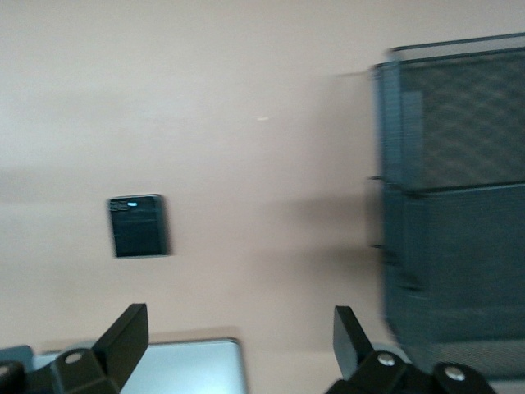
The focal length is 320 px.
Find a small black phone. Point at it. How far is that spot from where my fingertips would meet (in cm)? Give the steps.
Where the fingertips would meet: pixel (243, 313), depth ≈ 16.4 cm
Small black phone: pixel (137, 217), depth ≈ 42.6 cm
Ahead = object depth - fingertip depth = 42.6 - 16.4 = 26.2 cm
Right of the fingertips ≈ -16.0 cm
Down from the fingertips ≈ -3.4 cm
Distance = √(ahead² + right² + down²) = √(26.2² + (-16.0)² + (-3.4)²) = 30.9 cm
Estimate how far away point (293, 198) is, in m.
0.410
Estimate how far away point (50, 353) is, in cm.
46.9
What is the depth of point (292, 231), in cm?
41.7
